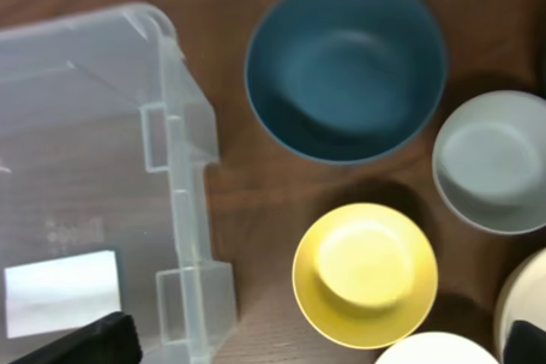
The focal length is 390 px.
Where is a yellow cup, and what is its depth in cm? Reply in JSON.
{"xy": [365, 278], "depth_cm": 36.6}
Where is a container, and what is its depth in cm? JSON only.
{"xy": [77, 139], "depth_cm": 40.6}
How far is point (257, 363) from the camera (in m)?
0.370
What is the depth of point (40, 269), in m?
0.398
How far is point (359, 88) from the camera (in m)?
0.388
